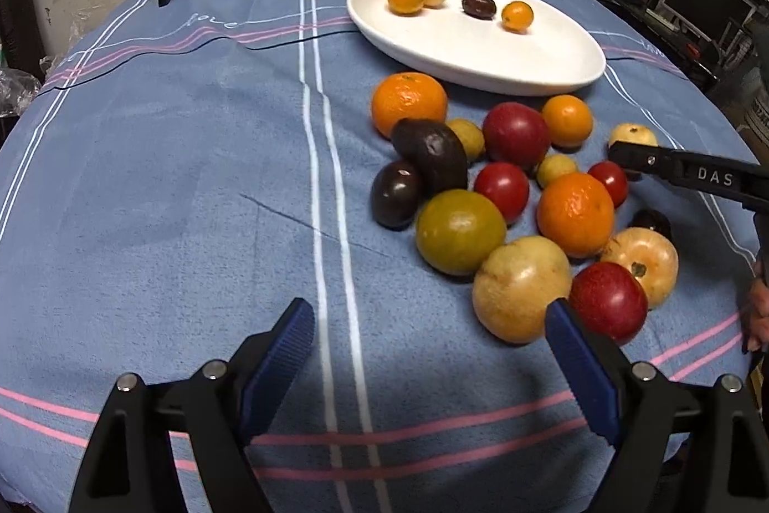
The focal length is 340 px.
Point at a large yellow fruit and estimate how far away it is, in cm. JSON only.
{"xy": [520, 295], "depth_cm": 12.0}
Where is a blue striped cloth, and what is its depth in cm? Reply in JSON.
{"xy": [152, 201], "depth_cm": 15.0}
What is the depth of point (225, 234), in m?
0.15
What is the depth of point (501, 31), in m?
0.33
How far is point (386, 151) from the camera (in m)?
0.19
